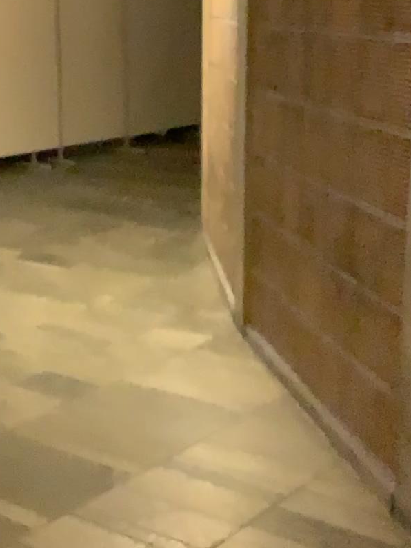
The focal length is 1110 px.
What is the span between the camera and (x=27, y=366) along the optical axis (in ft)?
14.3

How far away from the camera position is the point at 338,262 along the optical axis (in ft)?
12.2

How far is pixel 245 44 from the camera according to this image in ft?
15.7

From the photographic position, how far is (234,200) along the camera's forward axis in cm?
500

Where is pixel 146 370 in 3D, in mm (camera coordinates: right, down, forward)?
(-231, 380, 4359)

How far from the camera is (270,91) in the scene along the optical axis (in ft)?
14.5

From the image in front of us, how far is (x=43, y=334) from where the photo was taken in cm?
472

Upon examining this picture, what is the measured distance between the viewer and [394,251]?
3190mm

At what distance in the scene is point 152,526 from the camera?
123 inches

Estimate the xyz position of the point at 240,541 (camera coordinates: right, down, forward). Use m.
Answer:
(0.09, 0.73, 3.06)

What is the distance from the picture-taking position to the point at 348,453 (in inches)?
143

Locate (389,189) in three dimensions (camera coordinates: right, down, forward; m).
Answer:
(0.52, -0.24, 3.22)
